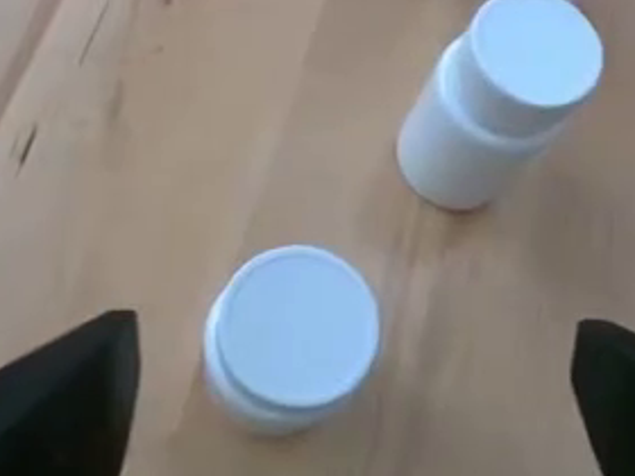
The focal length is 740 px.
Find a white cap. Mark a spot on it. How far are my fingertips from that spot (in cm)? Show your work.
Where the fingertips would meet: pixel (370, 358), depth: about 11.0 cm
White cap: pixel (293, 327), depth: about 15.7 cm
Ahead = object depth - fingertip depth = 15.7 - 11.0 = 4.7 cm
Right of the fingertips: about -1.2 cm
Down from the fingertips: about 0.2 cm
Total distance = sqrt(ahead^2 + right^2 + down^2) = sqrt(4.7^2 + (-1.2)^2 + 0.2^2) = 4.9 cm
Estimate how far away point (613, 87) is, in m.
0.271
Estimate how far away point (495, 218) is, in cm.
24.8
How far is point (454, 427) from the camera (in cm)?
22.4
